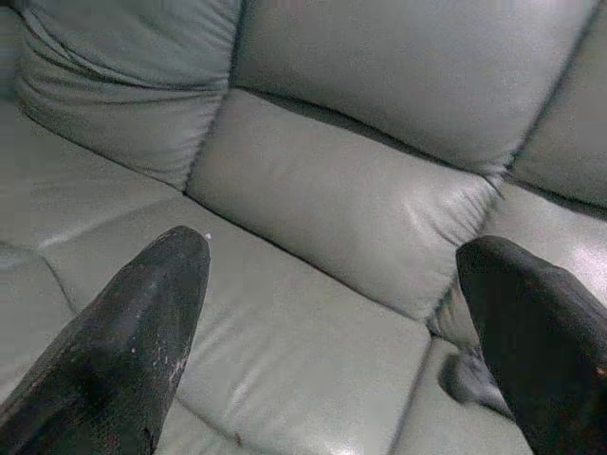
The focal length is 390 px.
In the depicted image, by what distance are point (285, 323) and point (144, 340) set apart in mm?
509

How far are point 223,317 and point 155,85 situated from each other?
534mm

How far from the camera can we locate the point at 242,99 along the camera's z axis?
2.582ft

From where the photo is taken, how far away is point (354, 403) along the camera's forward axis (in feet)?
1.586

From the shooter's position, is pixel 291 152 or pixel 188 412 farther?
pixel 291 152

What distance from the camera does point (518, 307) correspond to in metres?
0.076

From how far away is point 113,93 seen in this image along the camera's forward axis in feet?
2.679

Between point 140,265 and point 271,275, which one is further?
point 271,275

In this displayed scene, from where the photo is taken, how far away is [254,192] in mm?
718

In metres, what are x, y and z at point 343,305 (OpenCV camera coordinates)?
(0.065, 0.135, 0.625)

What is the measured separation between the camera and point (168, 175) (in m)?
0.835

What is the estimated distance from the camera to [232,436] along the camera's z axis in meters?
0.435

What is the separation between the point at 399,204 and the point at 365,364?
0.260 metres

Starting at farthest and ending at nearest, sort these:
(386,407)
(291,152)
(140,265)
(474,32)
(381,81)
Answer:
1. (291,152)
2. (381,81)
3. (474,32)
4. (386,407)
5. (140,265)

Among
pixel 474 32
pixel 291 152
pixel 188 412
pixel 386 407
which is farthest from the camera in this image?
pixel 291 152

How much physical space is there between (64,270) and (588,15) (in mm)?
823

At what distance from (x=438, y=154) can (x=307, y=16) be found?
0.320 m

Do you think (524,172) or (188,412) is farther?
(524,172)

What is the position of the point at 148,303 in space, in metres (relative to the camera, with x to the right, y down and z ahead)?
(-0.027, 0.014, 0.066)

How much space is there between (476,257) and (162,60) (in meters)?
0.829

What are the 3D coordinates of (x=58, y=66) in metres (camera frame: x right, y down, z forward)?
(-0.536, -0.340, 0.836)

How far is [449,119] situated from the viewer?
23.77 inches

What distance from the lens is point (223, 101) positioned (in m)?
0.814
